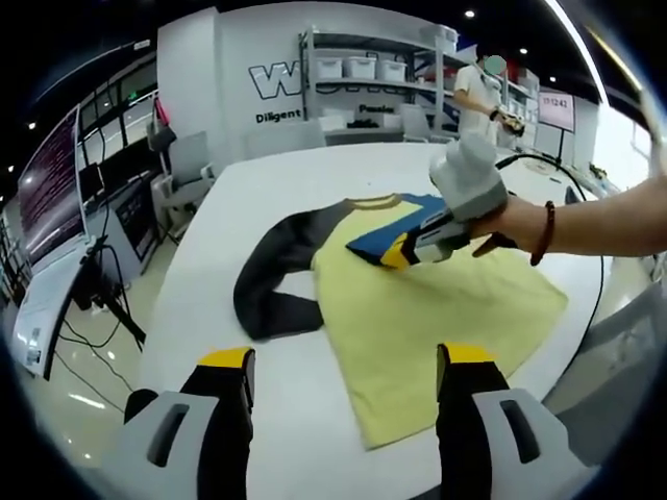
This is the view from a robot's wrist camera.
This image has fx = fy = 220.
What's the camera depth reading for the standing person @ (479, 94)?
Roughly 1036 millimetres
What distance separates the spot at (171, 196) from the camera?
Roughly 1629 millimetres
The white table @ (281, 406) and the spot at (362, 110): how much farther off is the second one?
Roughly 2289 millimetres
In the actual world, the brown collar @ (375, 203) is how far from the yellow shirt @ (438, 313)?
Roughly 294 millimetres
Guess how far the yellow shirt @ (438, 313) is from the lens.
Roughly 243 millimetres
Can you estimate how far the white table @ (281, 406) is from the standing person @ (479, 94)?
Roughly 1866 millimetres
